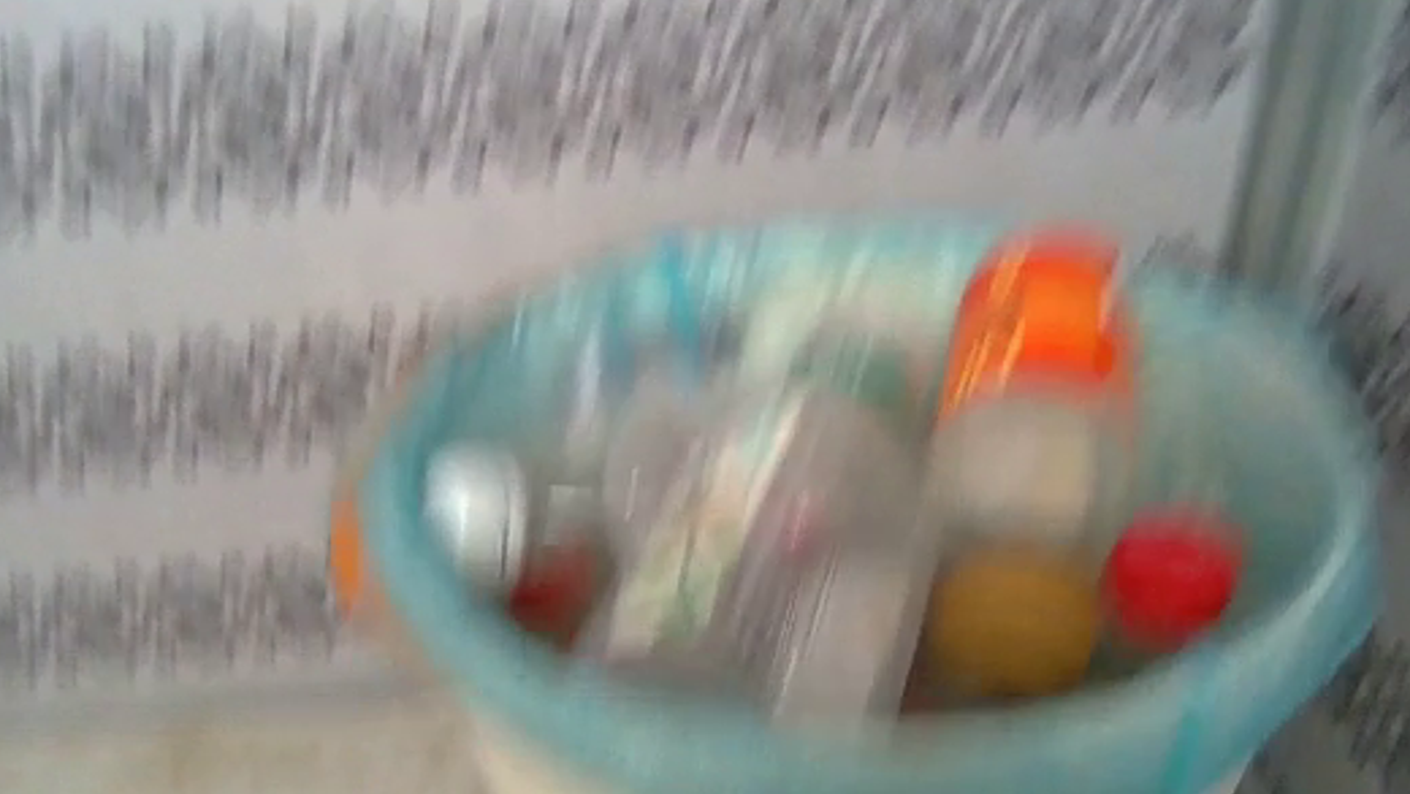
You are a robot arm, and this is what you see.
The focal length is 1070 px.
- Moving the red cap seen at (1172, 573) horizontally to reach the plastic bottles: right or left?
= left
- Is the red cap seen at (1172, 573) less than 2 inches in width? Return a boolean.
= True
